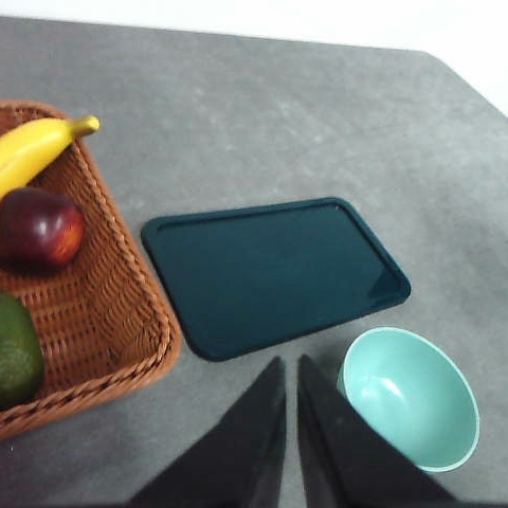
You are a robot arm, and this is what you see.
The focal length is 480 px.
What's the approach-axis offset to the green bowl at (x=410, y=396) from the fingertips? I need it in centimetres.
25.6 cm
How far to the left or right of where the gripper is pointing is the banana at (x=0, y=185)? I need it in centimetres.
left 22.7 cm
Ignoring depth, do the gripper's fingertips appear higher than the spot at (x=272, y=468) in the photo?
yes
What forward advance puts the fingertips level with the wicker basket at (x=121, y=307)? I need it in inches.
8.6 in
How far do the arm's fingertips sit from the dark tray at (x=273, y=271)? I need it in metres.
0.366 m
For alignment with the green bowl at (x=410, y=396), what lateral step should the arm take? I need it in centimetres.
right 10.4 cm
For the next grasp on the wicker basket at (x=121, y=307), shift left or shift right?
left
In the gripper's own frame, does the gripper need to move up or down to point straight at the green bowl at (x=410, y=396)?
down
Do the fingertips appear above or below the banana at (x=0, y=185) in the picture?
below
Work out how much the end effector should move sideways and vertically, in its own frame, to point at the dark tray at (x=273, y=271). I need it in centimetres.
left 2.1 cm, down 11.7 cm
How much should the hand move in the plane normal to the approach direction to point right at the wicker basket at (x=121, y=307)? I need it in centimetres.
left 12.9 cm, down 9.2 cm
